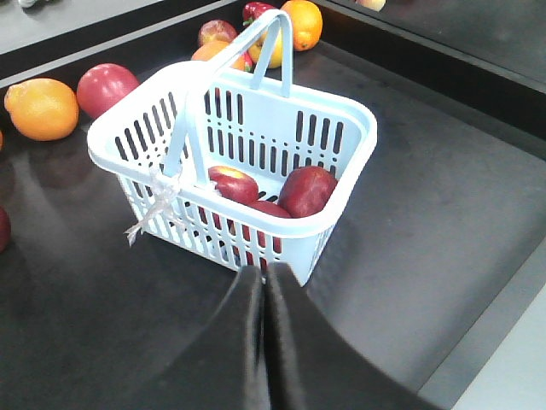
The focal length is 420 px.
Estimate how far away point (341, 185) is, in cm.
38.2
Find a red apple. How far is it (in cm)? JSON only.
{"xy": [308, 188], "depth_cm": 47.8}
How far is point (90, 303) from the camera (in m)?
0.465
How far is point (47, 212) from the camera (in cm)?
55.7
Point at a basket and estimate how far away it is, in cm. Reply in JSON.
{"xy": [198, 115], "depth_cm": 33.0}
